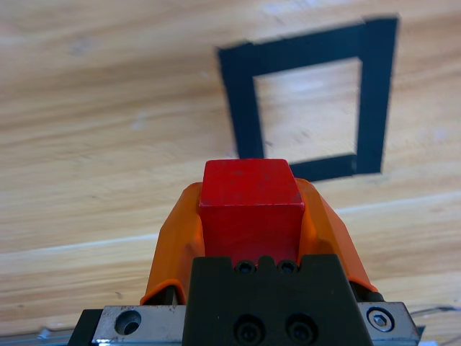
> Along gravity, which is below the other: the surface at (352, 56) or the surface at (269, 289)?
The surface at (352, 56).
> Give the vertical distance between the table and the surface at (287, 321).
Approx. 13.9 centimeters.
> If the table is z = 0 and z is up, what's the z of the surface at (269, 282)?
Approx. 12.9 centimeters.
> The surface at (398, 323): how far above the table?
Approx. 13.6 centimeters.
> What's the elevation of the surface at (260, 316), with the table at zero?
Approx. 13.8 centimeters.
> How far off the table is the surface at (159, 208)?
Approx. 0.0 centimeters.
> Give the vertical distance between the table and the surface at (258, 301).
Approx. 13.4 centimeters.
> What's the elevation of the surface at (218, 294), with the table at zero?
Approx. 13.2 centimeters.
